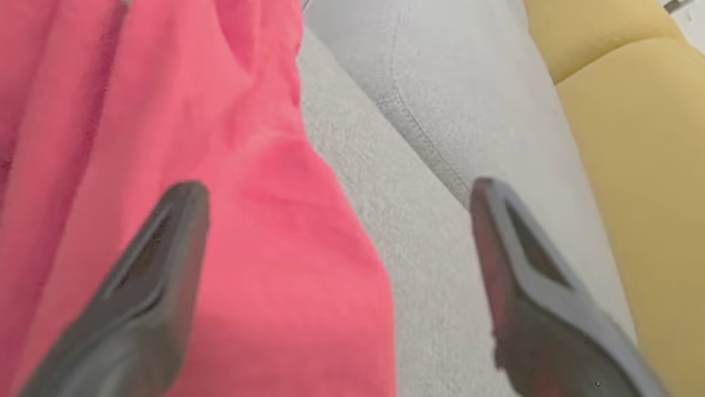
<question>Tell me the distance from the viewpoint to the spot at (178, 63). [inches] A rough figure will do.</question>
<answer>5 inches</answer>
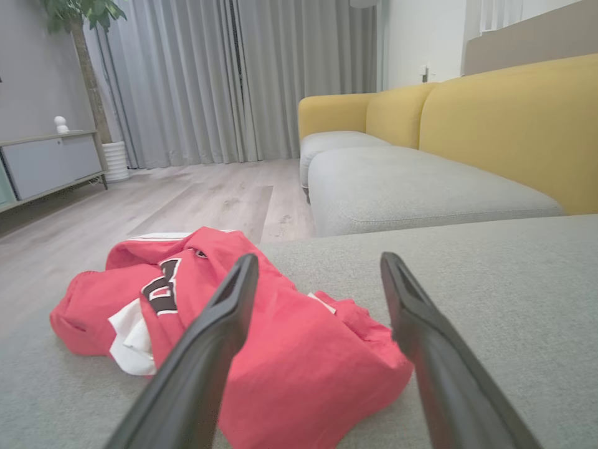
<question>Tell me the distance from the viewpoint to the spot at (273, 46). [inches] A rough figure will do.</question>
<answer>133 inches</answer>
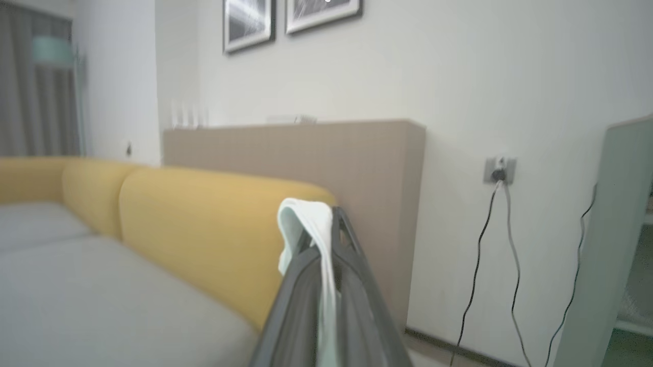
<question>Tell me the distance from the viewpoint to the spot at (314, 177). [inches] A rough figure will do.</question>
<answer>37 inches</answer>
